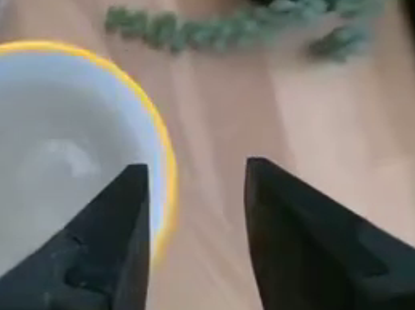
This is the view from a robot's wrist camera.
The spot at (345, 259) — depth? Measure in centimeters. 6.9 cm
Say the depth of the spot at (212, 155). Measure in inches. 12.4 in
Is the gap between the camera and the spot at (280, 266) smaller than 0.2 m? yep
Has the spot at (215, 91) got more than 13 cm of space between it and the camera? yep
